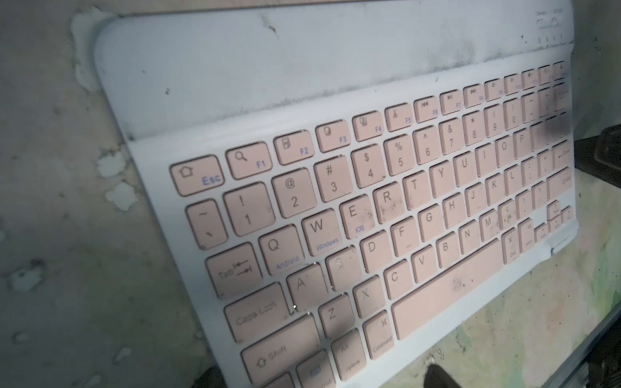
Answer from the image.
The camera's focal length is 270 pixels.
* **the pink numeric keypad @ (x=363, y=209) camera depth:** 10.8 cm
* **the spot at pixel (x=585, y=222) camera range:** 19.7 cm
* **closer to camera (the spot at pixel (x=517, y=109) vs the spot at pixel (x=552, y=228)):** the spot at pixel (x=517, y=109)
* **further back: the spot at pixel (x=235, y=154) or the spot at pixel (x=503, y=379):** the spot at pixel (x=503, y=379)
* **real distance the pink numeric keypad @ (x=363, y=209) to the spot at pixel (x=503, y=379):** 16.5 cm
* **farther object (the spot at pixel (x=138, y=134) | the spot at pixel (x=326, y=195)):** the spot at pixel (x=326, y=195)
